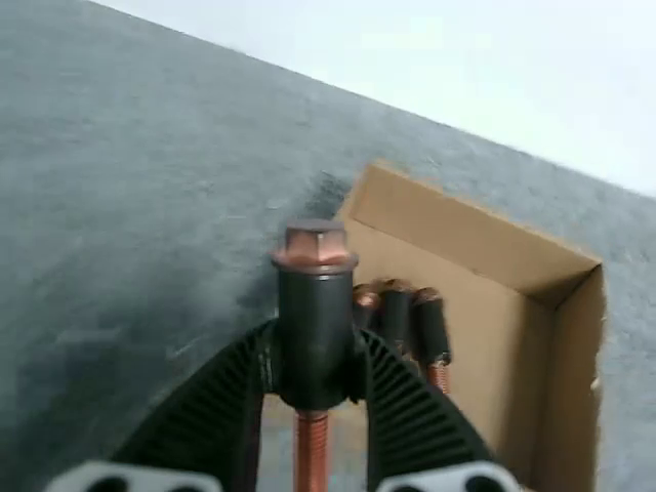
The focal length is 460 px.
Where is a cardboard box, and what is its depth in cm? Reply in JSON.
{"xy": [523, 294], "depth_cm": 30.8}
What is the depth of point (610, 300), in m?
0.326
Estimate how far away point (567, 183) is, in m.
0.402
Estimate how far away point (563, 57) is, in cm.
35.0
